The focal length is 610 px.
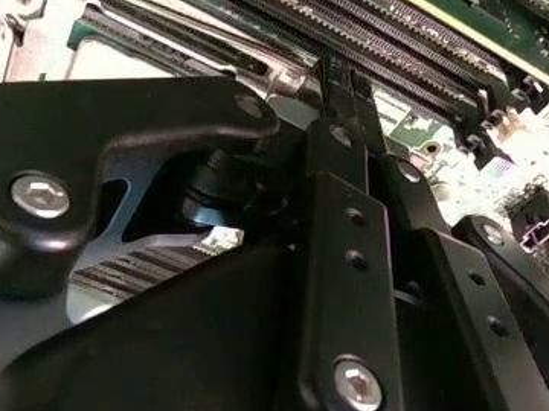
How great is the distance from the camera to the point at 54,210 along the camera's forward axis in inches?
2.95

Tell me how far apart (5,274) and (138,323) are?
0.057 feet

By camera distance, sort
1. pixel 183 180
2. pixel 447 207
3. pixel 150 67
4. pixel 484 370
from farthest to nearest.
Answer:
pixel 447 207 → pixel 150 67 → pixel 183 180 → pixel 484 370

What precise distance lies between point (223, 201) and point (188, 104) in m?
0.020

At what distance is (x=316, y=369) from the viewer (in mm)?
67

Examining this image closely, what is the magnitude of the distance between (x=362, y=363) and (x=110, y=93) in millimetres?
60

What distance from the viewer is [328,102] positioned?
145 mm

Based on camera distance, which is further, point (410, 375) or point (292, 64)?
point (292, 64)

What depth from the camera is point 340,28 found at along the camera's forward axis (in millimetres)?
152

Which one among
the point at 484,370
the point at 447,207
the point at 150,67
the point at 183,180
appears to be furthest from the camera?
the point at 447,207

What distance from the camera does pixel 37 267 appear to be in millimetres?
73

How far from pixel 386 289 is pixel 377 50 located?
8.8cm

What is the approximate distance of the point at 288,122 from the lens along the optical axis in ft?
0.437

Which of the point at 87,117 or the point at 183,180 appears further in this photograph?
the point at 183,180

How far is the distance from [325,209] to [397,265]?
2.4 cm

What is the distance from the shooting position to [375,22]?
14.6 centimetres

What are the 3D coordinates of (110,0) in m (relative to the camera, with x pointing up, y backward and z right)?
(0.051, -0.150, -0.040)

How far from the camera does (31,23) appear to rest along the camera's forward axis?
0.152m

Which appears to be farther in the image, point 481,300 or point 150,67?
point 150,67

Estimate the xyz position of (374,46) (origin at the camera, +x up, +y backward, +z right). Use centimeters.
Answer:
(4.1, -15.5, 2.6)

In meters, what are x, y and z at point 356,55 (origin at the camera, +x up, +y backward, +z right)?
(0.038, -0.153, 0.021)

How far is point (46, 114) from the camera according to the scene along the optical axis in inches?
3.48
